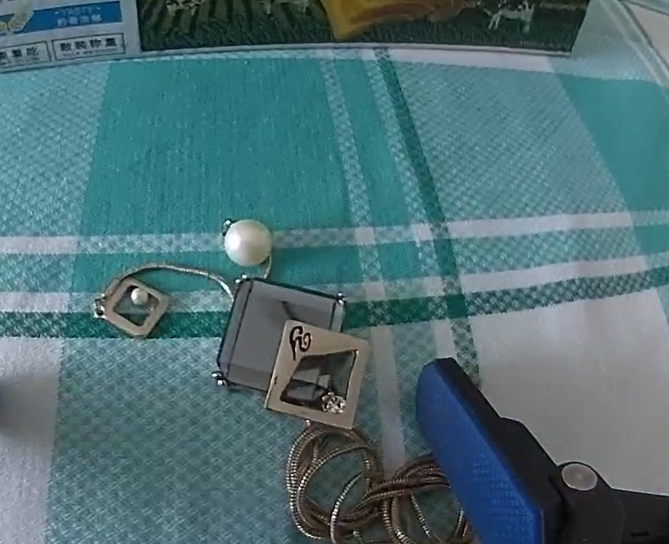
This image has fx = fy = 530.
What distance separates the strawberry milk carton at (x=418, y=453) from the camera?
not found

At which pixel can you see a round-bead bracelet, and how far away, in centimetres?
not in view

Please determine how far apart the point at (x=234, y=373) and the small square charm at (x=136, y=311) are.
roughly 2.9 centimetres

